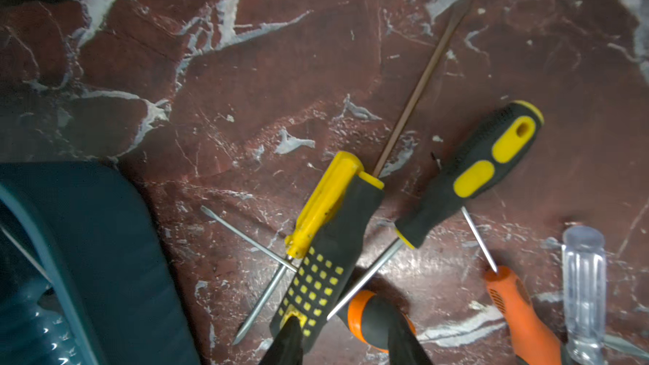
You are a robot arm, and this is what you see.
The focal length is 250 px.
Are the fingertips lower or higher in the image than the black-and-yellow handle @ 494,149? Lower
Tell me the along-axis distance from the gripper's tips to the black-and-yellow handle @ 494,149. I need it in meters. Approx. 0.047 meters
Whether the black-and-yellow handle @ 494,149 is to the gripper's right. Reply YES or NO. YES
